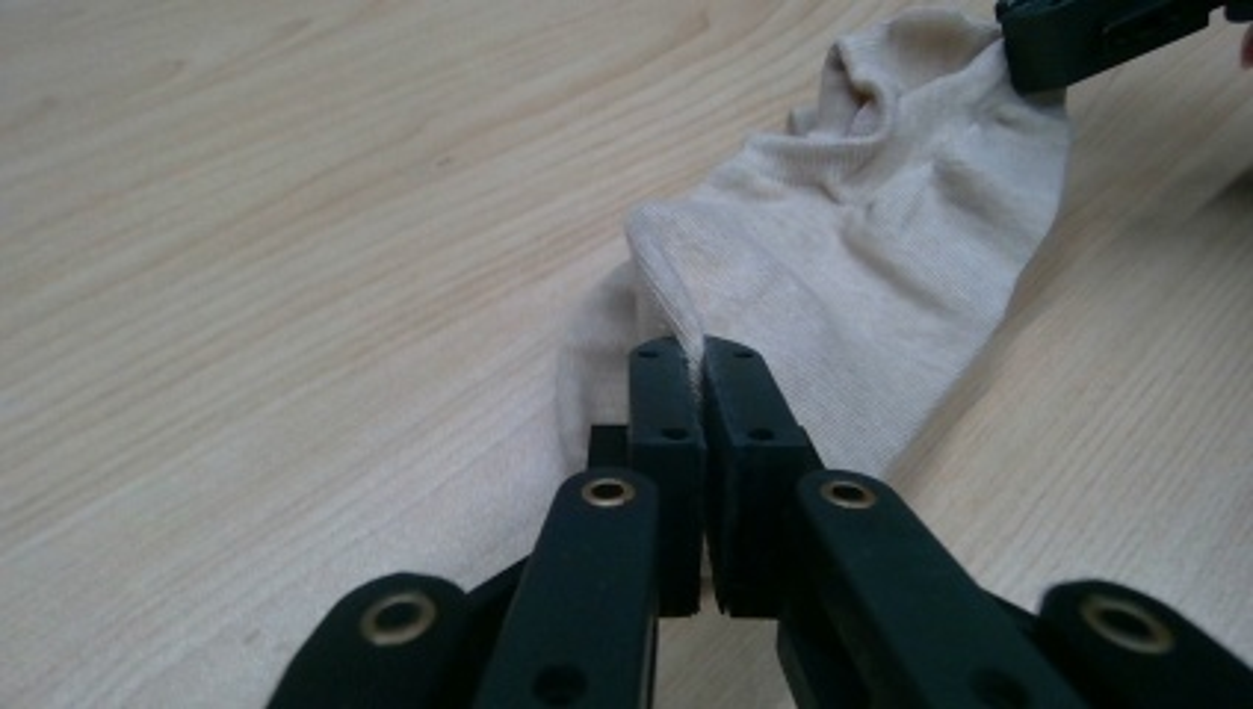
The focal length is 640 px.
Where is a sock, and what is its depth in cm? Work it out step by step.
Position in the image: (840, 252)
Edge pixels: (705, 187), (956, 378)
Span in the image = √((956 - 705)² + (378 - 187)²) = 315 px
Actual span ≈ 8.0 cm
Distance = focal length · actual span / span in the image = 640 · 8.0 / 315 = 16.3 cm
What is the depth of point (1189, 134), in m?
0.22
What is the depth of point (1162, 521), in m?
0.14
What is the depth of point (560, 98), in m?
0.23
